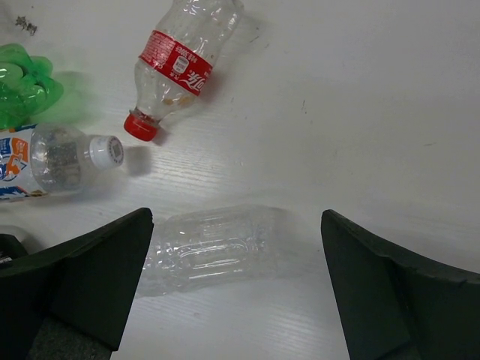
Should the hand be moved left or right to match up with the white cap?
Left.

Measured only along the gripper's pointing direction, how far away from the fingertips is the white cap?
Roughly 103 millimetres.

